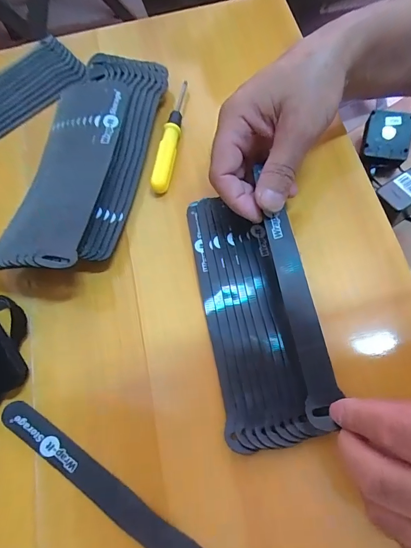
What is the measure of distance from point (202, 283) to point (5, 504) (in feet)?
0.713

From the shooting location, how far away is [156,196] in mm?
320

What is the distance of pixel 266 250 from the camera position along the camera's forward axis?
11.05 inches

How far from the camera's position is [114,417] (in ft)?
0.815

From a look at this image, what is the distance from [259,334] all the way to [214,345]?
0.114 ft

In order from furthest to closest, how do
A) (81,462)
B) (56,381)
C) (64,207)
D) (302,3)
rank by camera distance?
(302,3) → (64,207) → (56,381) → (81,462)

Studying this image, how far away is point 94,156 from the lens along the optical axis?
318 millimetres

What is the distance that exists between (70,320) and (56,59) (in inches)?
11.08

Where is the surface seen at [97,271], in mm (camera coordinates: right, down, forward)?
(-88, 0, 298)

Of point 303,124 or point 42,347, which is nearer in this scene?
point 303,124

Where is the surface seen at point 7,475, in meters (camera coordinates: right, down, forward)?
(-0.149, 0.153, 0.265)

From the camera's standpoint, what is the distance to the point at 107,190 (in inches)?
12.09

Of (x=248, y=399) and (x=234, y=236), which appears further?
(x=234, y=236)

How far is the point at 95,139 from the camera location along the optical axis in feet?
1.063

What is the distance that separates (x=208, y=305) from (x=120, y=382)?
0.284 feet

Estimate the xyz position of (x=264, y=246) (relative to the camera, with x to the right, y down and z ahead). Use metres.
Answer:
(0.048, -0.021, 0.282)

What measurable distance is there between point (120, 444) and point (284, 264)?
17.2 cm

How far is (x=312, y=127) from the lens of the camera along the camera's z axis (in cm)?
24.4

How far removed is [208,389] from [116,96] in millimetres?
272

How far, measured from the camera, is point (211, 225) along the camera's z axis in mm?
296

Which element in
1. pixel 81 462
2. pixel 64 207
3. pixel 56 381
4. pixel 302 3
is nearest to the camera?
pixel 81 462

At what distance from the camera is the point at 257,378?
0.793ft

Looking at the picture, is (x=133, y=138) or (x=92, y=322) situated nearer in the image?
(x=92, y=322)
